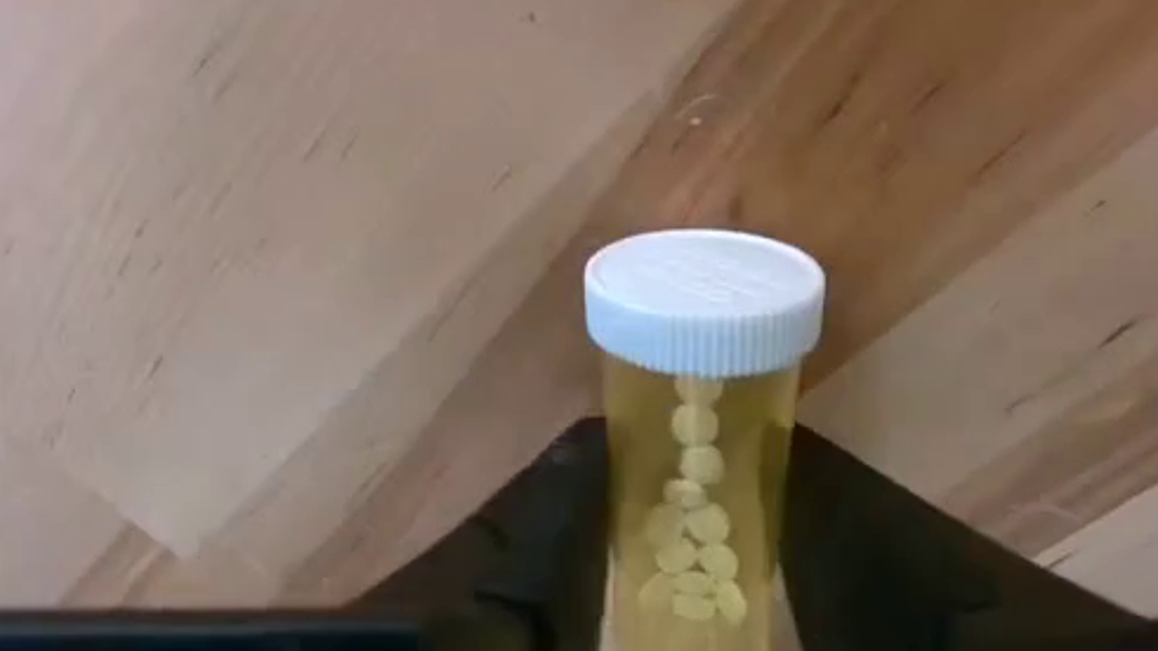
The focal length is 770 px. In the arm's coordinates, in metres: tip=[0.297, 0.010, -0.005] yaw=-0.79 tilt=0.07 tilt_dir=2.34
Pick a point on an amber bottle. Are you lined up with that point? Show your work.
Amber bottle: pixel (694, 477)
Going straight down, the gripper lands at: (701, 462)
Error right in the picture ~ -0.001 m
Error up in the picture ~ 0.007 m
Picture right, in the arm's axes = (cos(yaw), sin(yaw)) = (cos(-0.79), sin(-0.79)) = (0.704, -0.710)
Picture up, in the arm's axes = (-sin(yaw), cos(yaw)) = (0.710, 0.704)
Move = error right * picture right + error up * picture up = -0.001 * (0.704, -0.710) + 0.007 * (0.710, 0.704) = (0.004, 0.006) m
New position = tip + move = (0.297, 0.010) + (0.004, 0.006) = (0.301, 0.016) m
Distance to move = sqrt(0.004**2 + 0.006**2) = 0.007 m
Lined up (within 0.02 m)? 0.007 < 0.02, so yes
